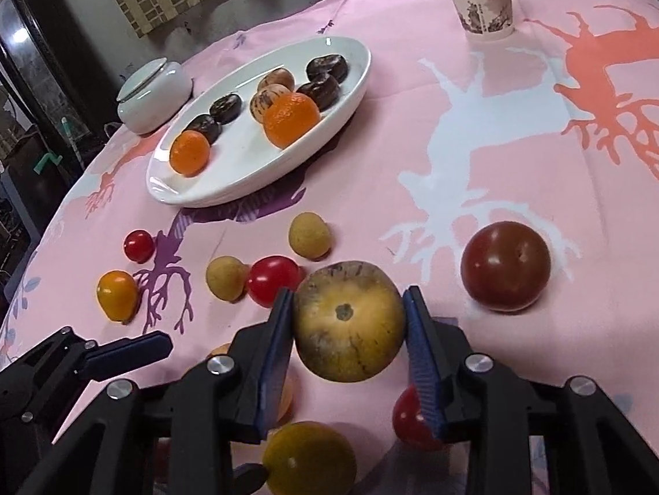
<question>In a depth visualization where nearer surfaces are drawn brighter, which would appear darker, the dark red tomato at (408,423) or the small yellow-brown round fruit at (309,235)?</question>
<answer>The small yellow-brown round fruit.</answer>
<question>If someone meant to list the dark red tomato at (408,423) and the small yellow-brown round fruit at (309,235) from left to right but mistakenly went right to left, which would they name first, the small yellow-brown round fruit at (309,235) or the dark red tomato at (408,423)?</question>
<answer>The dark red tomato.</answer>
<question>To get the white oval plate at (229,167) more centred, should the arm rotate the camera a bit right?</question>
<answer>No.</answer>
